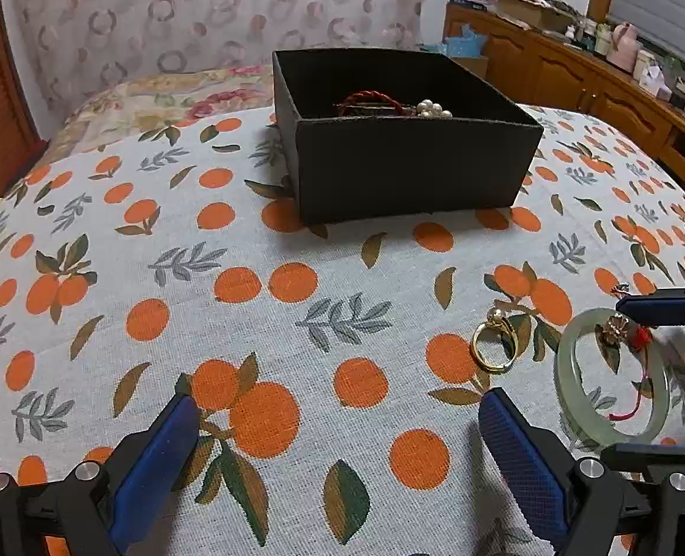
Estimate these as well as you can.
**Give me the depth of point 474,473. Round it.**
Approximately 10 cm.

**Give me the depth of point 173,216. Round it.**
Approximately 18 cm.

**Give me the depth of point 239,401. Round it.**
Approximately 12 cm.

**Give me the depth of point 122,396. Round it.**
Approximately 11 cm.

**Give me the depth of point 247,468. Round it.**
Approximately 10 cm.

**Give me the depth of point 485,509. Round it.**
Approximately 10 cm.

